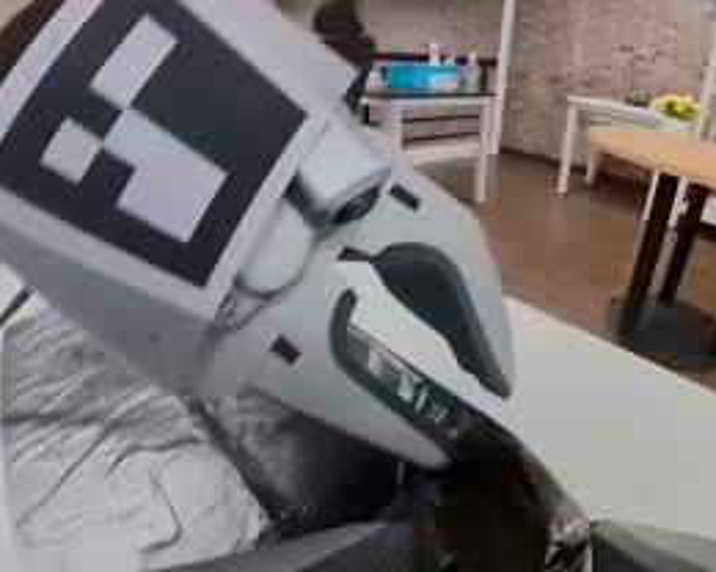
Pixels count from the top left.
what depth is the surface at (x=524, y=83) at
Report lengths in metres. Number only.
3.632
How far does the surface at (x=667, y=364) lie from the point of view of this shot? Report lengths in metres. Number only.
1.202
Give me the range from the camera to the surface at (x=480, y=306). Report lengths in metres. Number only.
0.165
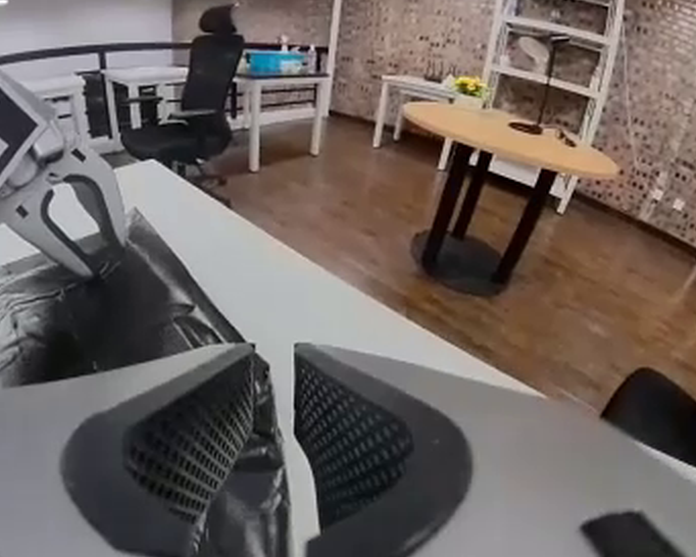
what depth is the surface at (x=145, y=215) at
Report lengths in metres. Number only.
0.336
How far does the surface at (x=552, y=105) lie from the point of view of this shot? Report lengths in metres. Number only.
2.480
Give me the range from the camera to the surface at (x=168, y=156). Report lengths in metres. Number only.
1.218
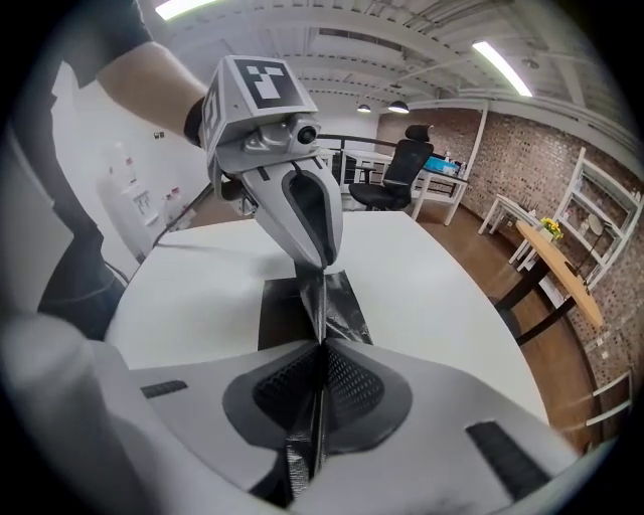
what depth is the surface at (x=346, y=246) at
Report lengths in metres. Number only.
0.246
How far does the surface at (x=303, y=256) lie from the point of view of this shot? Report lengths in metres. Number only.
0.118
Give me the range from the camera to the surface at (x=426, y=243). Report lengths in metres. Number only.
0.266
